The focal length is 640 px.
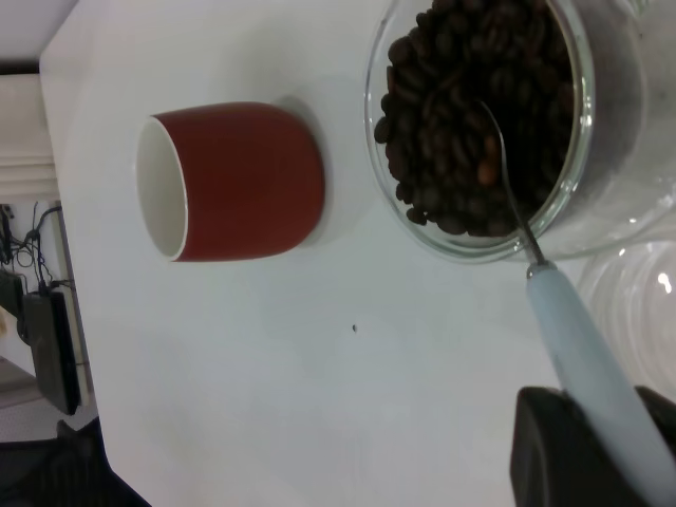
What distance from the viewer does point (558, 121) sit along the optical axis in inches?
6.73

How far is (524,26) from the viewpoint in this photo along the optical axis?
0.565ft

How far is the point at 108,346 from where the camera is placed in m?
0.845

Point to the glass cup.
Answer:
(561, 227)

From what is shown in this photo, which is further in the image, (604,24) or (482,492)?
(482,492)

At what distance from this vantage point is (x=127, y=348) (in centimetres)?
77.5

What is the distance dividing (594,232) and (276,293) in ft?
0.827

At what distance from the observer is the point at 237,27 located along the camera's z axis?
43.7 cm

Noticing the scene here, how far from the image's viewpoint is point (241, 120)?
0.357 m

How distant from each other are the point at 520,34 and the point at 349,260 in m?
0.213

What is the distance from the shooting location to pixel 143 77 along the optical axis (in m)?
0.591

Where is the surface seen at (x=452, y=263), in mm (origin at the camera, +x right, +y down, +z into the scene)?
(57, 2, 307)

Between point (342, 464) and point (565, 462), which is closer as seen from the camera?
point (565, 462)

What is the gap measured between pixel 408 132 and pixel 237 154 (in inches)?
6.20

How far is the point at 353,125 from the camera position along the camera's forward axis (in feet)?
1.154

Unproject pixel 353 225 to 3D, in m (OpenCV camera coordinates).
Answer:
(0.012, -0.020, 0.367)

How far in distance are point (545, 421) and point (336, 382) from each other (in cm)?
30.6

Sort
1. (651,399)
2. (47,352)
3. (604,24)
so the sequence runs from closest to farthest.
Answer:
1. (651,399)
2. (604,24)
3. (47,352)

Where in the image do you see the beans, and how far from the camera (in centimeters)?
(455, 115), 19.4 centimeters
